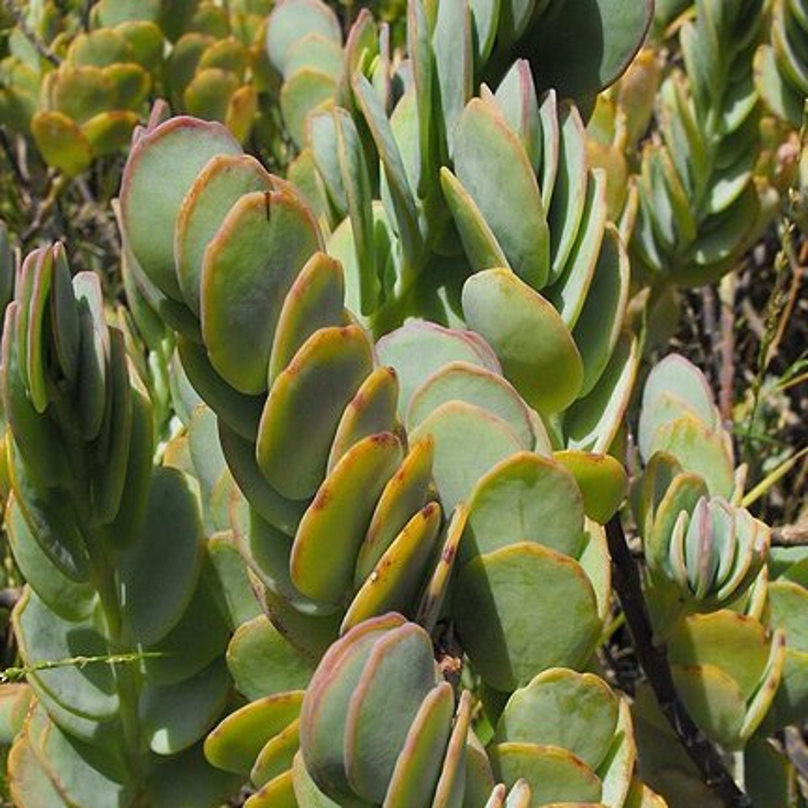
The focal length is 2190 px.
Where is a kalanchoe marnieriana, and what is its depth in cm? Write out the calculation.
Location: (350, 455)
Opposite edges: (159, 124), (507, 691)
Span in pixels = √((507 − 159)² + (691 − 124)²) = 665 px
Physical span ≈ 19.0 cm
Distance = focal length × physical span / span in pixels = 2190 × 19.0 / 665 = 62.6 cm
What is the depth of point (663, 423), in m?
0.825
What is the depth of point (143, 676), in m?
0.729
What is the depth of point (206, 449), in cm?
70.6
